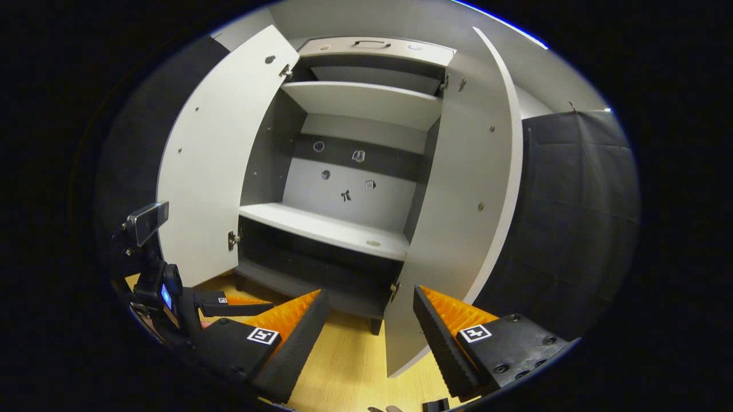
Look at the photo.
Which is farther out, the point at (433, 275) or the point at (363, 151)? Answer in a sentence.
The point at (363, 151) is the farther one.

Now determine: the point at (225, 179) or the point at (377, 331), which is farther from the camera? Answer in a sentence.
The point at (377, 331) is deeper.

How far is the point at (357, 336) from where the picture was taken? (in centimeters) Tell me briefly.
Looks like 45.8 cm.

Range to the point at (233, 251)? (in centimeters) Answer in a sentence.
I'd say 41.3 cm.

